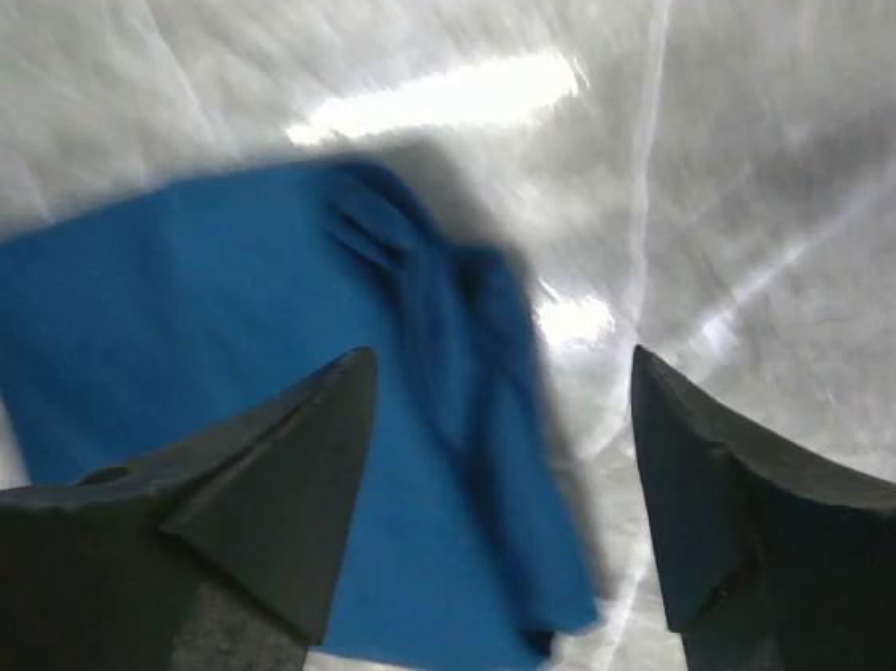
- the navy fabric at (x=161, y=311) lateral position vs fingertips (cm): left: 13.7
- the navy fabric along-axis offset from the fingertips (cm): 6.6
